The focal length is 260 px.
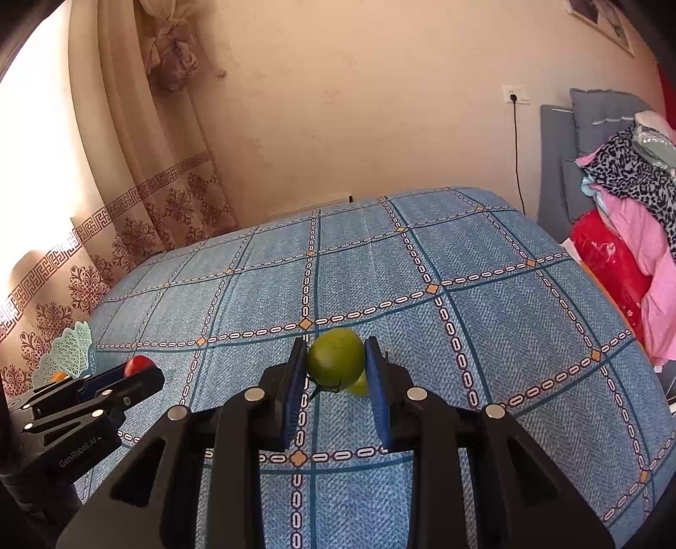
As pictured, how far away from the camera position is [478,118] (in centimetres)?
92.2

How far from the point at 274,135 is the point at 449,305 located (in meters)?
1.097

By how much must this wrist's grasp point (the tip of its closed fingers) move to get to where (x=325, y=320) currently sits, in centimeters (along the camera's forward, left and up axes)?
(12.1, 1.1, -0.3)

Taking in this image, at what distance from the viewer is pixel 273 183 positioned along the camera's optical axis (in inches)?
45.24

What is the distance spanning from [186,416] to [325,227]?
370 mm

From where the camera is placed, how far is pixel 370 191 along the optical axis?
3.869 ft

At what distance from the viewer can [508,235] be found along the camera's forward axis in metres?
0.272

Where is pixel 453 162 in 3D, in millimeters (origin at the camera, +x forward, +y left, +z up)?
(1072, -566, 560)

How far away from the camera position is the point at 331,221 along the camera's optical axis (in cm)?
42.8

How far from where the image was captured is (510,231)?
0.909 ft

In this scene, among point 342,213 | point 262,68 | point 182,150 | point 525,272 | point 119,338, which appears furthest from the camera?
point 182,150

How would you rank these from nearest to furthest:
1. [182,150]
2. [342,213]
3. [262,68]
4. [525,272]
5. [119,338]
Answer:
1. [525,272]
2. [119,338]
3. [342,213]
4. [262,68]
5. [182,150]

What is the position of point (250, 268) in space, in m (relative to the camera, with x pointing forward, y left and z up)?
(0.359, 0.121, 0.015)

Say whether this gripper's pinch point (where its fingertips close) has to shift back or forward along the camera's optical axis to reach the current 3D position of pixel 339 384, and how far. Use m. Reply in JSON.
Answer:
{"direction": "back", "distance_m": 0.021}

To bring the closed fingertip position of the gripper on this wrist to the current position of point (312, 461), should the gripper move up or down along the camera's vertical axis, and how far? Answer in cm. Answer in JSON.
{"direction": "down", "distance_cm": 8.9}

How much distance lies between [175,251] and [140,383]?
0.485 m

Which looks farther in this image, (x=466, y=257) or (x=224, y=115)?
(x=224, y=115)

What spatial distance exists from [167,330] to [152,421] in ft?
0.433

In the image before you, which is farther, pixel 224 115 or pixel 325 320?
pixel 224 115

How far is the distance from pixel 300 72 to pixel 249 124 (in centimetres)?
32.8

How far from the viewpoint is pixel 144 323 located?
30.5cm

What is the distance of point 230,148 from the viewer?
102.8cm

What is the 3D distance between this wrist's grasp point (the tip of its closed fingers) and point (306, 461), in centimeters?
9.5

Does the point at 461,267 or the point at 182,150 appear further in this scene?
the point at 182,150

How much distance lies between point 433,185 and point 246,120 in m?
0.925

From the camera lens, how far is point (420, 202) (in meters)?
0.398

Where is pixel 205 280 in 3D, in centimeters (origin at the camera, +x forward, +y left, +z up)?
(36.3, 19.8, -0.1)
